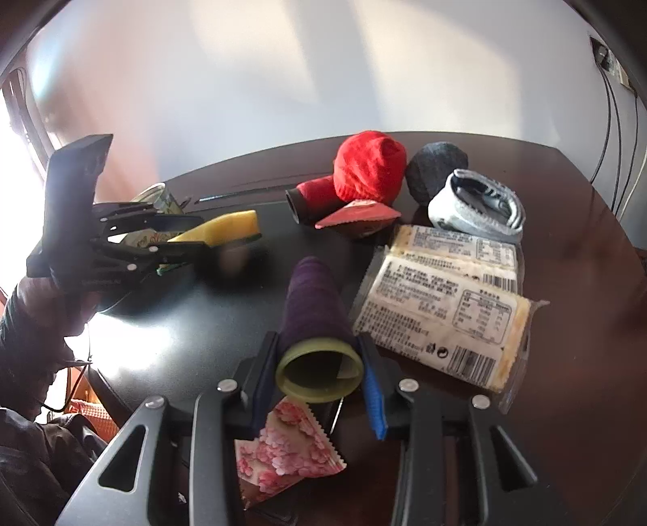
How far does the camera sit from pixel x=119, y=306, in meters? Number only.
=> 0.269
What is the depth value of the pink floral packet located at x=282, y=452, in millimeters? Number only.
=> 99
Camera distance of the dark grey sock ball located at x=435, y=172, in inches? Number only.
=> 7.1
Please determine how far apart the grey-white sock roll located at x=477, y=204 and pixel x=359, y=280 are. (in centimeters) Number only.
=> 10.8
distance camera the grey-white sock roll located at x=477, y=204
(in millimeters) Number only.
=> 144
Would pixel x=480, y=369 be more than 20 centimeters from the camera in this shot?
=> No
